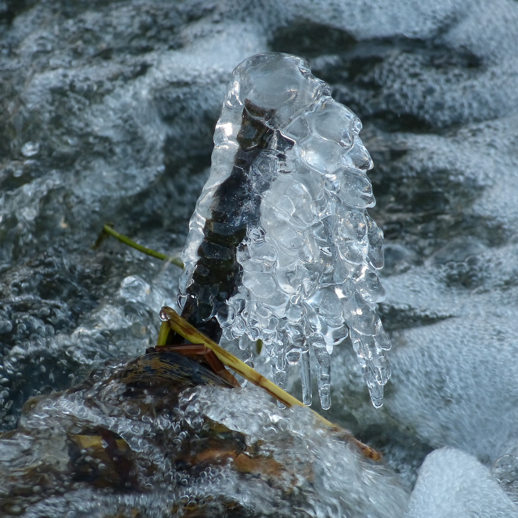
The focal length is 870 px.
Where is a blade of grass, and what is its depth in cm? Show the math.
Location: (251, 374)
Edges: (161, 312), (380, 458)
Size in pixels = √((380 − 161)² + (458 − 312)²) = 263 px
Real size ≈ 10.5 cm
Depth = focal length × real size ÷ size in pixels = 870 × 10.5 ÷ 263 = 34.7 cm
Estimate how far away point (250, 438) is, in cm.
32.9
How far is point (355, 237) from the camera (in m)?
0.325
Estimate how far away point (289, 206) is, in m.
0.318
